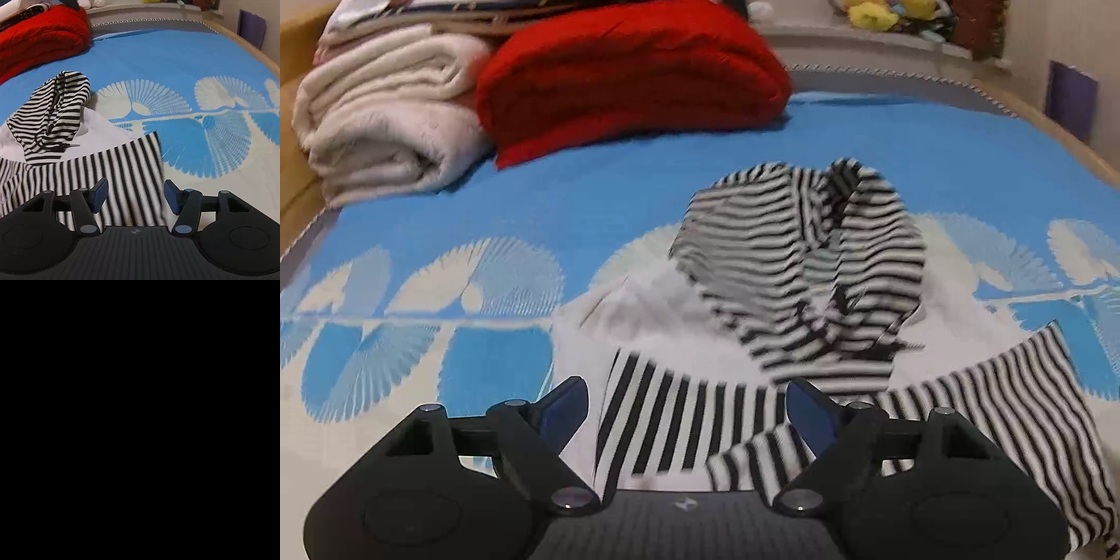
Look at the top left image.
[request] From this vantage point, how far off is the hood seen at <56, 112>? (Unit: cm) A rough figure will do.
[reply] 39 centimetres.
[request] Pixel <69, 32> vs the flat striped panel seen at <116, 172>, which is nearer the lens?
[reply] The flat striped panel seen at <116, 172>.
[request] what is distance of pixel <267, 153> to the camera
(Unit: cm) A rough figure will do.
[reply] 29 centimetres.
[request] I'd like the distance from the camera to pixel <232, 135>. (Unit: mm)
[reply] 329 millimetres.
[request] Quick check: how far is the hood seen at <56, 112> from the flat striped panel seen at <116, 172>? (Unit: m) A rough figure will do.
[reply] 0.25 metres.
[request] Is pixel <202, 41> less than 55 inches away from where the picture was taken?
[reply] Yep.
